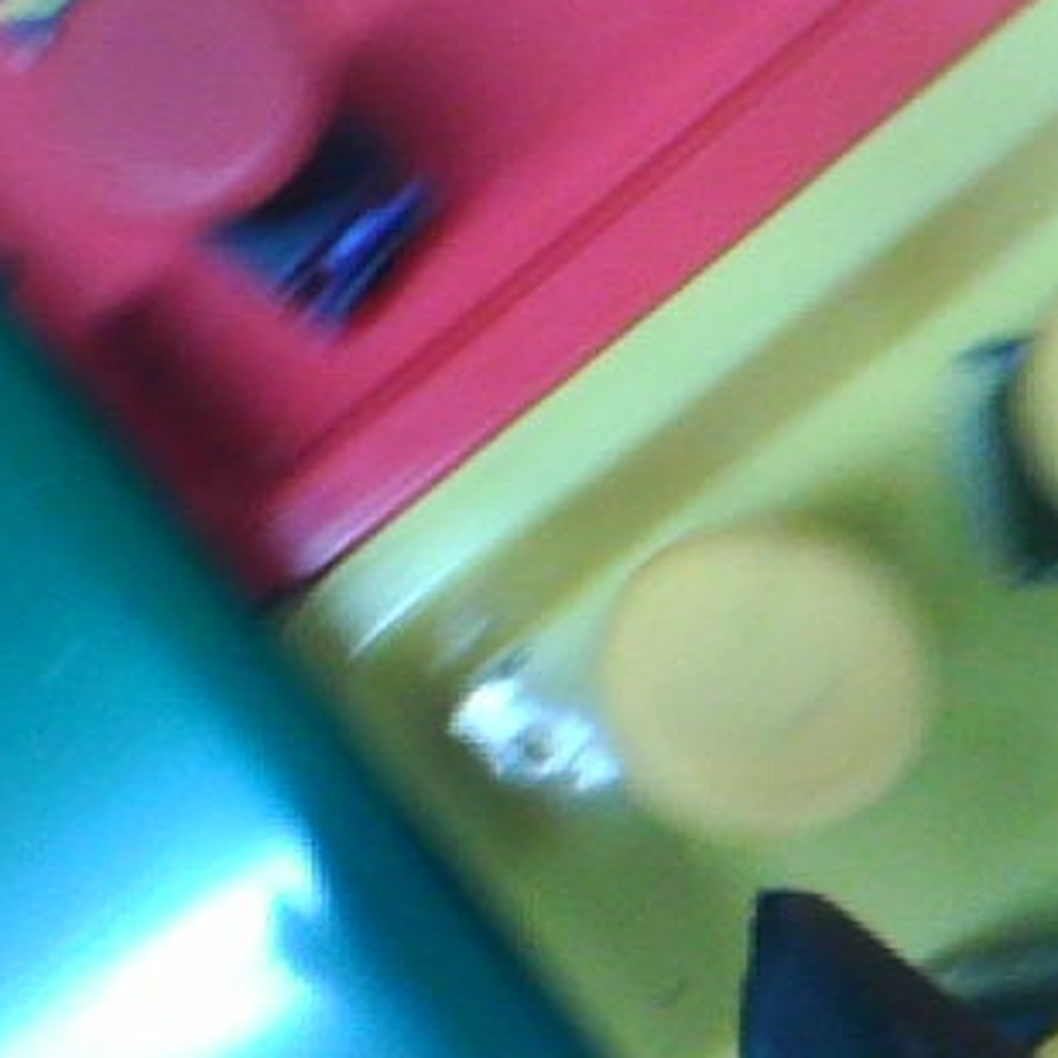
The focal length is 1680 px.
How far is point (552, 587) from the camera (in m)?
0.27
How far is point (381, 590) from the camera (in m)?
0.26
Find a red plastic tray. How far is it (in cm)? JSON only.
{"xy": [614, 18], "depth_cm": 28.2}
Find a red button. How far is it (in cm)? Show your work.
Location: (190, 90)
Edges: (80, 159), (290, 12)
Span in pixels = √((290 - 80)² + (159 - 12)²) = 256 px
Physical span ≈ 3.3 cm
Distance = focal length × physical span / span in pixels = 1680 × 3.3 / 256 = 21.7 cm
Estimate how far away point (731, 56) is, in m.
0.28
